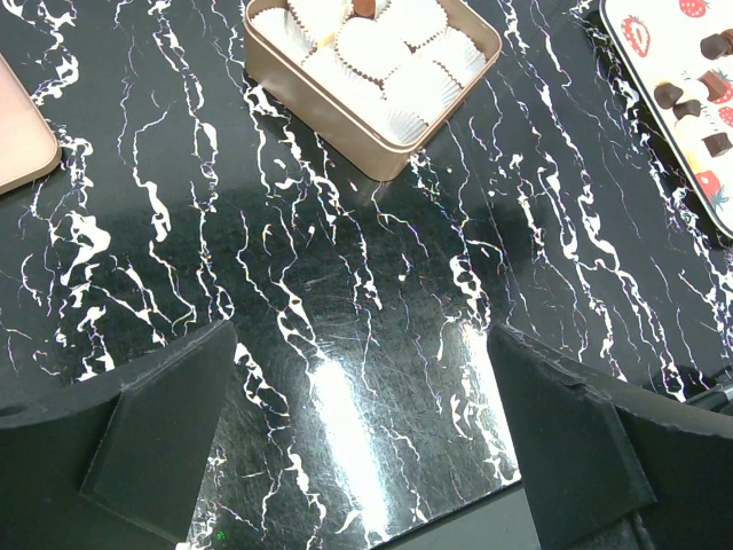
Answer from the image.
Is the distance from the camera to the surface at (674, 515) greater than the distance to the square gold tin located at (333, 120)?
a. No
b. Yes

a. No

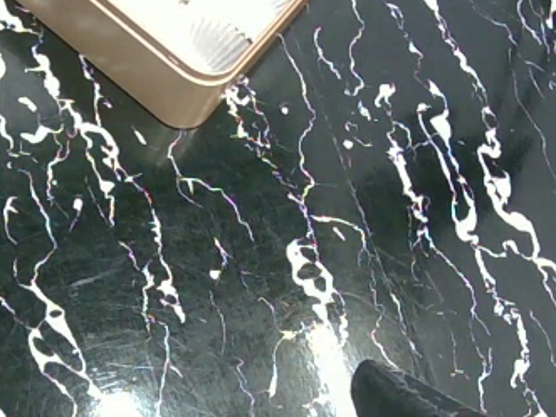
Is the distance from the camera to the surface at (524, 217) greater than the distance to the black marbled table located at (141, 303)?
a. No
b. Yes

b. Yes

